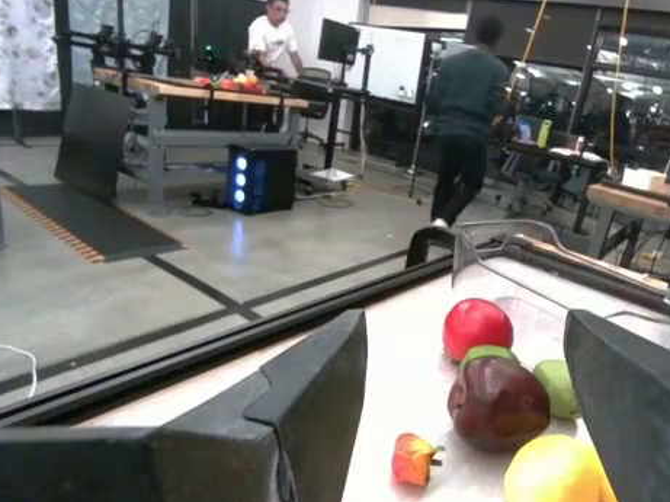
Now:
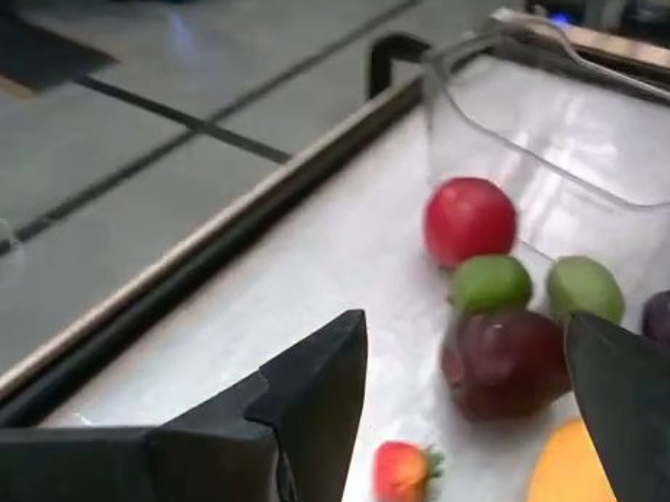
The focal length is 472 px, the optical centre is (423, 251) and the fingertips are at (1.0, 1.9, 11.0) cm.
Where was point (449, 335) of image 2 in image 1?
[458, 377]
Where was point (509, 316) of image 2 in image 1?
[502, 360]
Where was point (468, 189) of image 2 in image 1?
[480, 304]
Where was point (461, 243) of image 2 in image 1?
[470, 337]
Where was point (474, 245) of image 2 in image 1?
[480, 339]
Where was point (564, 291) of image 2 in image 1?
[545, 376]
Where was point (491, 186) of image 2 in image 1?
[497, 308]
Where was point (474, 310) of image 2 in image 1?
[476, 358]
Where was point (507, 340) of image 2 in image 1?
[500, 374]
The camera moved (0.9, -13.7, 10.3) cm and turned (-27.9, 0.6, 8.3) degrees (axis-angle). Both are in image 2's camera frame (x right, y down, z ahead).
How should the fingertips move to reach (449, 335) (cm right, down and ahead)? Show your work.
Match in image 1: (458, 377)
Lens distortion: small
Without the rotation = (458, 377) rotated by (27.9, -0.6, -8.3) degrees = (454, 137)
Shift in y = 137 - 335 = -198 px
Pixels from centre = 137 - 251 = -114 px
Depth = (focal length * move down - pixels from centre * move ahead) / shift = (472 * (-13.7) - (-114) * 10.3) / (-198) = (-6466.4 - (-1174.2)) / (-198) = -5292.2 / (-198) = 26.7 cm
Right of the camera = (x - centre x) * depth / focal length = (449 - 423) * 26.7 / 472 = 1.5 cm
Down from the camera = (y - centre y) * depth / focal length = (335 - 251) * 26.7 / 472 = 4.8 cm
From the fingertips = (right, down, depth) - fingertips = (1.5, 4.8, 26.7) - (1.0, 1.9, 11.0) = (0.5, 2.9, 15.7) cm
Between the fingers? no
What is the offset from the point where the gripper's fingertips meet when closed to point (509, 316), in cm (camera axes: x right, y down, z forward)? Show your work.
Match in image 1: (502, 360)
Lens distortion: small
Without the rotation = (502, 360) rotated by (27.9, -0.6, -8.3) degrees = (496, 114)
Shift in y = 114 - 316 = -202 px
Pixels from centre = 114 - 251 = -137 px
Depth = (focal length * move down - pixels from centre * move ahead) / shift = (472 * (-13.7) - (-137) * 10.3) / (-202) = (-6466.4 - (-1411.1)) / (-202) = -5055.3 / (-202) = 25.0 cm
Right of the camera = (x - centre x) * depth / focal length = (509 - 423) * 25.0 / 472 = 4.6 cm
Down from the camera = (y - centre y) * depth / focal length = (316 - 251) * 25.0 / 472 = 3.4 cm
From the fingertips = (right, down, depth) - fingertips = (4.6, 3.4, 25.0) - (1.0, 1.9, 11.0) = (3.6, 1.5, 14.0) cm
Between the fingers? no
